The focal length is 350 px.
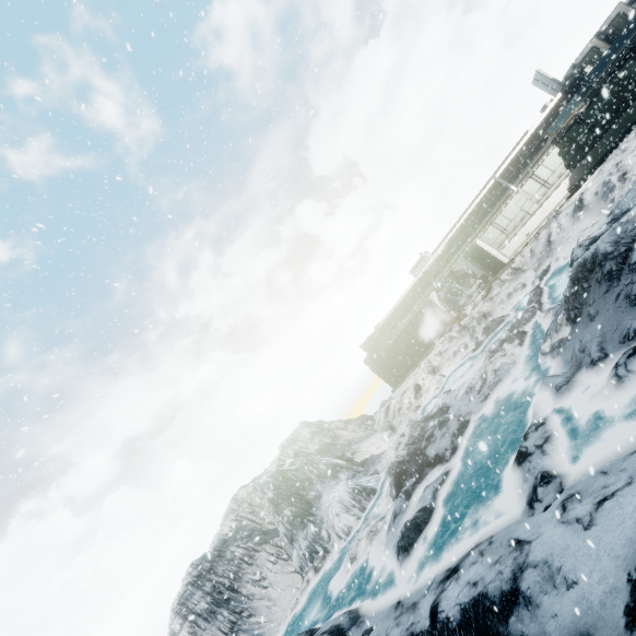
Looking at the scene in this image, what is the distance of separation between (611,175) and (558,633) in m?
20.2

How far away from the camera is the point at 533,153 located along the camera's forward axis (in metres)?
27.5

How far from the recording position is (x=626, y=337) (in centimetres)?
849

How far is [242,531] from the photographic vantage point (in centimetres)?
2375

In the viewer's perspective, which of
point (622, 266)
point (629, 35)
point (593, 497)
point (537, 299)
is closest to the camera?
point (593, 497)

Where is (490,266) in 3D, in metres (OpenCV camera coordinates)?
(12.55, -3.78, 25.20)

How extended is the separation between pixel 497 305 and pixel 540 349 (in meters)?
9.72

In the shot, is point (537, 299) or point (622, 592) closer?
point (622, 592)

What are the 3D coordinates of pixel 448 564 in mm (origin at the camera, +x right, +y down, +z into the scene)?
(3300, 6183, 8825)

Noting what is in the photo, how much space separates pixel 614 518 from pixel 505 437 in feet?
20.1

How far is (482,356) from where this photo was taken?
60.2 ft

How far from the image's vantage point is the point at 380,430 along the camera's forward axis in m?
25.4

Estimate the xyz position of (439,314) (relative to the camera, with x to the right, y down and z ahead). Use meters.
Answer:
(9.69, -0.32, 27.53)

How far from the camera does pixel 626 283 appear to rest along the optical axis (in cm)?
897

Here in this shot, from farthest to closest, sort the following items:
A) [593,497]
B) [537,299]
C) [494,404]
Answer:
[537,299], [494,404], [593,497]

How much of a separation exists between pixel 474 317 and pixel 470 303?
3565 mm

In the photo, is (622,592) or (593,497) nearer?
(622,592)

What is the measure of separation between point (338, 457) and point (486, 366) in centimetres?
1376

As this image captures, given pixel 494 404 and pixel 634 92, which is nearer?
pixel 494 404

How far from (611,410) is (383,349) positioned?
2349 cm

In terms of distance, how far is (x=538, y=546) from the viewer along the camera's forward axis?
6278 millimetres

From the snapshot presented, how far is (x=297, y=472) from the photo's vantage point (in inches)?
981

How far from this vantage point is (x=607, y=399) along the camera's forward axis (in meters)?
7.97
